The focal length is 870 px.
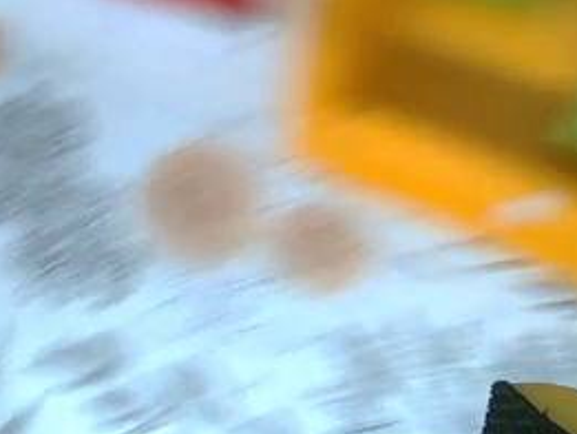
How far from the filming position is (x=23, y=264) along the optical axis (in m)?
0.30

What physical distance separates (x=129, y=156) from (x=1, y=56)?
2.52 inches

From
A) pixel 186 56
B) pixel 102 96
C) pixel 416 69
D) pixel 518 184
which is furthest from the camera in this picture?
pixel 102 96

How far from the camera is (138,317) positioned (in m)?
0.29

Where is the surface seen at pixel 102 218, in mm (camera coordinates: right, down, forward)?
(-63, 1, 293)

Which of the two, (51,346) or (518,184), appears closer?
(518,184)

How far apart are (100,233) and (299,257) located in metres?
0.07

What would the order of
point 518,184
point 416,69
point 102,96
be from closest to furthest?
point 518,184, point 416,69, point 102,96

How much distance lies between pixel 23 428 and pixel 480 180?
172 mm

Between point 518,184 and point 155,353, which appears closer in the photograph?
point 518,184

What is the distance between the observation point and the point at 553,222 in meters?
0.23

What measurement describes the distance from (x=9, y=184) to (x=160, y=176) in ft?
0.19

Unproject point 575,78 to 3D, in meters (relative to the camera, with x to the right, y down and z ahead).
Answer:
(0.083, -0.041, 0.267)

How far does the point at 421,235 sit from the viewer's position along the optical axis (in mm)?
275

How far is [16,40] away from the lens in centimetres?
30.2

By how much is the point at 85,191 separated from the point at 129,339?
52 mm

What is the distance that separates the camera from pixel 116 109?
29.4cm

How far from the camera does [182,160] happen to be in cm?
28.9

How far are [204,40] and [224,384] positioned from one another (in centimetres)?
11.0

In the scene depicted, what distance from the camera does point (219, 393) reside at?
283 mm

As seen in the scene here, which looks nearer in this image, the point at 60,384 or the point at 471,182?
the point at 471,182

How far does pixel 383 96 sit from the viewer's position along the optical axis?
0.28 metres

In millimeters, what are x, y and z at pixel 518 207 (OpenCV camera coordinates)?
(57, -3, 233)
